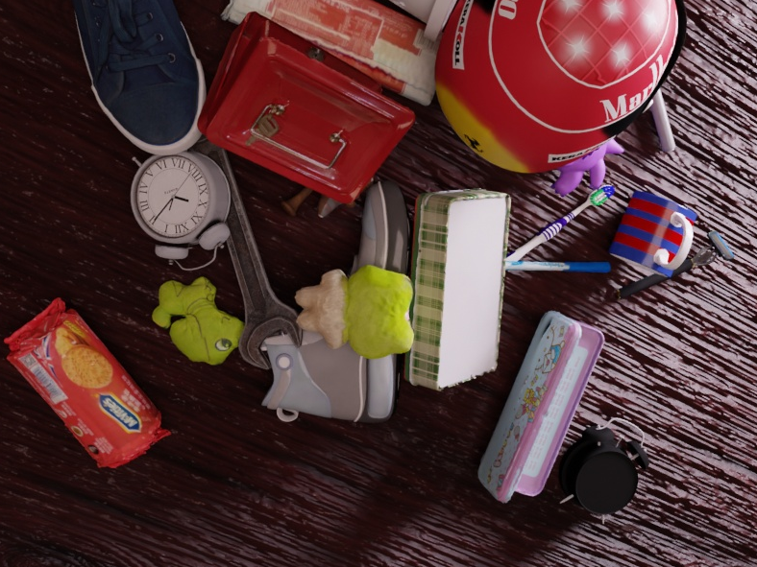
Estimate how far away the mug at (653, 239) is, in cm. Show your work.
Edges: (621, 218), (691, 248)
Real size across the view ≈ 8.4 cm
Apparent size = √((691 − 621)² + (248 − 218)²) = 76 px
Focal length ≈ 880 px
Distance = focal length × real size / apparent size = 880 × 8.4 / 76 = 97.3 cm
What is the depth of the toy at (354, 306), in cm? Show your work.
Edges: (295, 300), (412, 300)
Real size across the view ≈ 11.4 cm
Apparent size = 412 − 295 = 117 px
Distance = focal length × real size / apparent size = 880 × 11.4 / 117 = 85.7 cm
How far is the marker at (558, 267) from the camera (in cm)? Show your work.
Edges: (505, 265), (611, 267)
Real size across the view ≈ 11.9 cm
Apparent size = √((611 − 505)² + (267 − 265)²) = 106 px
Distance = focal length × real size / apparent size = 880 × 11.9 / 106 = 98.8 cm
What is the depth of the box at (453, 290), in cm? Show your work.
Edges: (463, 190), (453, 386)
Real size across the view ≈ 20.7 cm
Apparent size = √((463 − 453)² + (386 − 190)²) = 196 px
Distance = focal length × real size / apparent size = 880 × 20.7 / 196 = 92.9 cm
